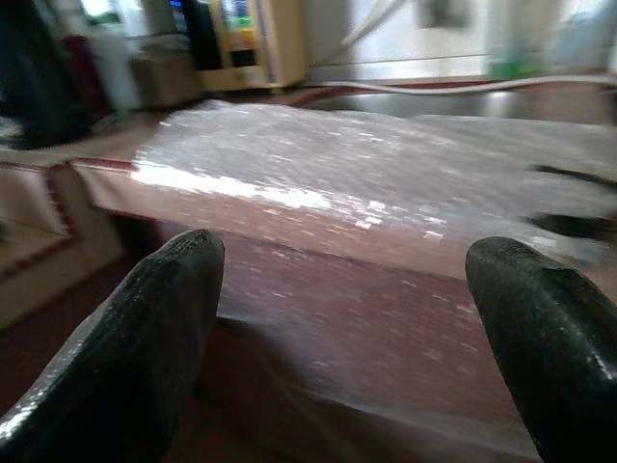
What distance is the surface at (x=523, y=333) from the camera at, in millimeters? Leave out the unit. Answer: 74
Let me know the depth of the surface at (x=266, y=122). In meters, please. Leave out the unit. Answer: 0.493
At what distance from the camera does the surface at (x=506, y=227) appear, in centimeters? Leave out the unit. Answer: 25.7
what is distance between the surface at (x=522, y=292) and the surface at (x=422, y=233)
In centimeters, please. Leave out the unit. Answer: 21.7
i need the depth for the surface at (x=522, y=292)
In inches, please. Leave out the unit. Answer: 2.9
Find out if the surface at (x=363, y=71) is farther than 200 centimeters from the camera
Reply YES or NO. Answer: NO
